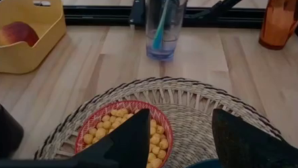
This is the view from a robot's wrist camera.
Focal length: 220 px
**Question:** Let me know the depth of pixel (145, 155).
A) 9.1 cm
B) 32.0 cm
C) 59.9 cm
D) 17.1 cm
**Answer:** A)

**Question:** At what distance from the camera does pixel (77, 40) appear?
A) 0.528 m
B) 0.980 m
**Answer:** A)

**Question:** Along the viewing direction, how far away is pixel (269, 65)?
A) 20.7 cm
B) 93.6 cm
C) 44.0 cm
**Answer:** C)

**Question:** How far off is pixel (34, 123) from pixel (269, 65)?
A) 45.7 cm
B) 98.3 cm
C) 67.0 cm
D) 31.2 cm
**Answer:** A)

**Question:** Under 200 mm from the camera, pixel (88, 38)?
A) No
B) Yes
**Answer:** A)

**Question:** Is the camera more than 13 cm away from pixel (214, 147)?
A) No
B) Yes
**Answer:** B)

